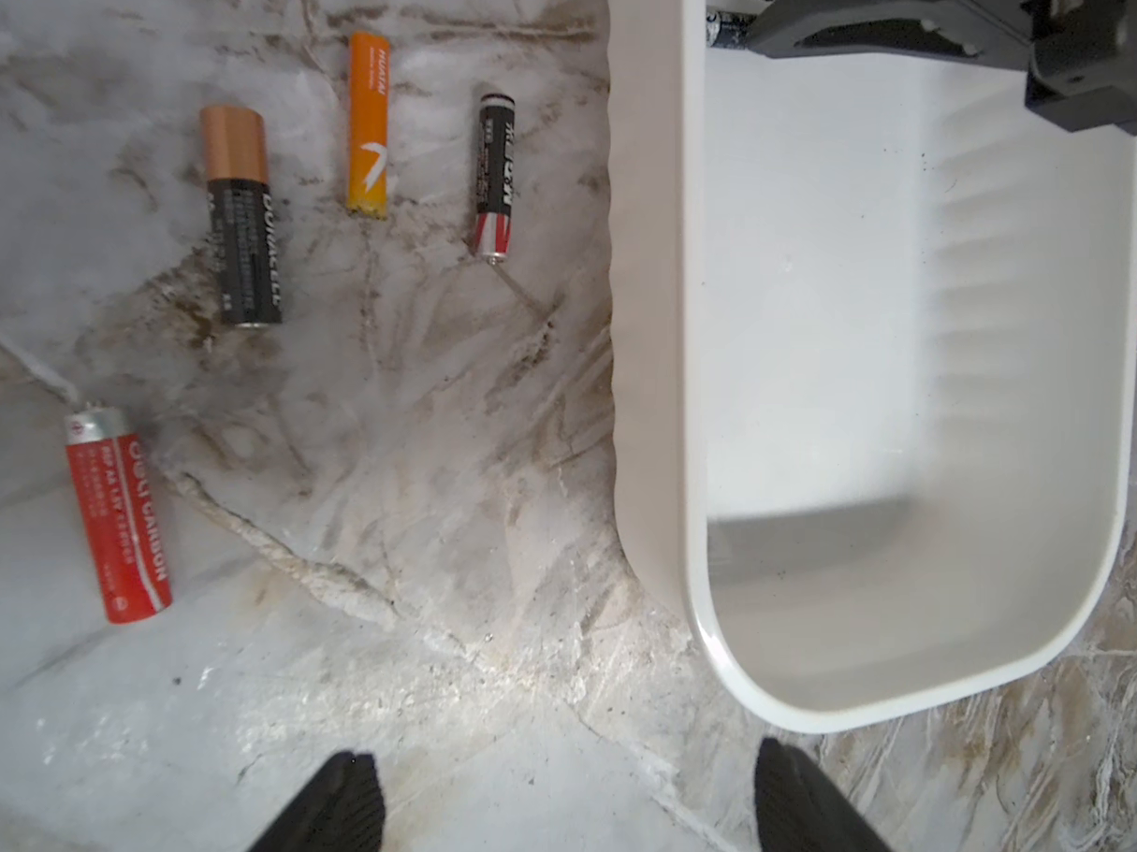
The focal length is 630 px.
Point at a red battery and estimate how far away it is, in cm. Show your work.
Location: (109, 465)
Edges: (94, 409), (146, 617)
Apparent span = sqrt((146 - 94)^2 + (617 - 409)^2) = 214 px
Physical span: about 4.8 cm
Depth = focal length * physical span / apparent span = 630 * 4.8 / 214 = 14.1 cm
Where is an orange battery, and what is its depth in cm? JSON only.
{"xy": [371, 56], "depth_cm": 16.3}
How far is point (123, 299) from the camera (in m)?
0.15
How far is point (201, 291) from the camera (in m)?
0.16
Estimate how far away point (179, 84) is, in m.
0.15
